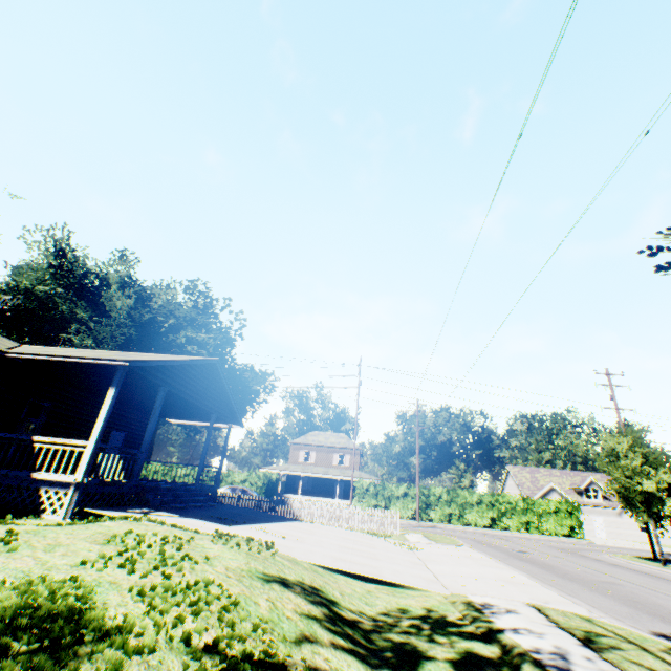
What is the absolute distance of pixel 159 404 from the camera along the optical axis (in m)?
12.9

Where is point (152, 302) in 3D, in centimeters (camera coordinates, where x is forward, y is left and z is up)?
(6562, 3579, 646)

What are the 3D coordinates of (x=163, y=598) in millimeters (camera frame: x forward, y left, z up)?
(3598, 1849, -2816)

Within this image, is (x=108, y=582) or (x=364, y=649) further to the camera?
(x=364, y=649)

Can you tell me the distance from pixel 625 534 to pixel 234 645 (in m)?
55.4

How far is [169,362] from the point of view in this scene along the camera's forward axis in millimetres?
12492

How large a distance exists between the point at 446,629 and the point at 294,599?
2919 millimetres

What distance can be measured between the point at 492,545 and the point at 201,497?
650 inches

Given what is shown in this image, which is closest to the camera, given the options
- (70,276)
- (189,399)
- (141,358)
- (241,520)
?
(141,358)

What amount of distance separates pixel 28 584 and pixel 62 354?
946 centimetres

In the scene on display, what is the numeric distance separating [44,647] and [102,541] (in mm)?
3843

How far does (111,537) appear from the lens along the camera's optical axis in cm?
602

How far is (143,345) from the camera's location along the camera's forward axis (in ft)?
193

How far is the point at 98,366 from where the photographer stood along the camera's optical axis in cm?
1140

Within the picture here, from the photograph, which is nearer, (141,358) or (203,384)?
(141,358)

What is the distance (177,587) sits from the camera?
4246 millimetres

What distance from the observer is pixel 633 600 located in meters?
9.41

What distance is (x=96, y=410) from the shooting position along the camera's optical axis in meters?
16.2

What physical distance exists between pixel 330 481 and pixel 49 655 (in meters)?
48.3

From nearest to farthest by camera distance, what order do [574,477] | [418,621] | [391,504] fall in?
[418,621], [391,504], [574,477]

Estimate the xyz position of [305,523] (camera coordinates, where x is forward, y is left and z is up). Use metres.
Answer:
(16.23, 1.45, -9.11)

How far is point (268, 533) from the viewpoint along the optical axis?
37.7 feet

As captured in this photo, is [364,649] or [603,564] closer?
[364,649]
